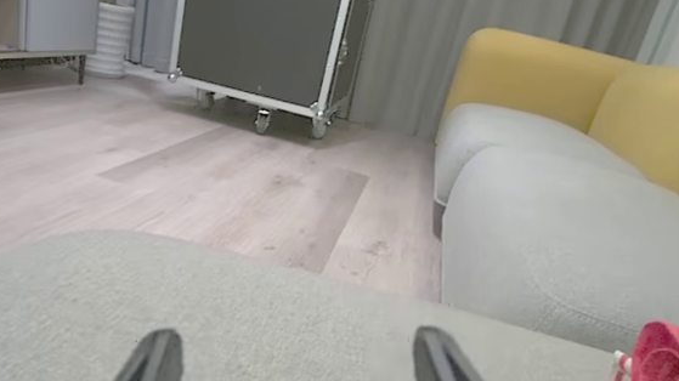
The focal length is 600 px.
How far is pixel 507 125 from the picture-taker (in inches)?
83.66

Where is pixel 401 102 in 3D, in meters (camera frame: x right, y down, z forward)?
(0.363, -0.516, 3.766)

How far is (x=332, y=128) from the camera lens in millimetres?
3389

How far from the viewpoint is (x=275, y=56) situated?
2673 millimetres

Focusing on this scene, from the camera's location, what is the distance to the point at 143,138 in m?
2.193

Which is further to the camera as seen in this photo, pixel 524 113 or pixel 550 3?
pixel 550 3

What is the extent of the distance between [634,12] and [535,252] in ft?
10.581

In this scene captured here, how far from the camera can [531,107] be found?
280.7cm

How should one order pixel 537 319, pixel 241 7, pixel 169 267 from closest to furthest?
pixel 169 267
pixel 537 319
pixel 241 7

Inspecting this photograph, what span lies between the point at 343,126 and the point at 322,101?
0.785 metres

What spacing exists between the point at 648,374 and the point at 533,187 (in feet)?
2.829

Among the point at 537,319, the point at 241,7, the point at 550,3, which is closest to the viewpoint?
the point at 537,319

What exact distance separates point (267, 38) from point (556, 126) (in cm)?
124.2

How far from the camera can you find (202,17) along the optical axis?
2.676m

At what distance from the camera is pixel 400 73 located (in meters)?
3.739

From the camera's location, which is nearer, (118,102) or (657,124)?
(657,124)

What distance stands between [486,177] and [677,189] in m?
0.739

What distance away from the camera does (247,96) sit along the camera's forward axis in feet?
8.937

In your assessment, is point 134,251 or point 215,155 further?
point 215,155

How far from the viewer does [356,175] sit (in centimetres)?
245.8

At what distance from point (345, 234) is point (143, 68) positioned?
101.29 inches

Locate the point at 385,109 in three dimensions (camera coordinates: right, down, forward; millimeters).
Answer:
(271, -477, 3784)

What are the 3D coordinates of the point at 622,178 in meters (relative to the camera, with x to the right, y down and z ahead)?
(0.663, -0.023, 1.470)
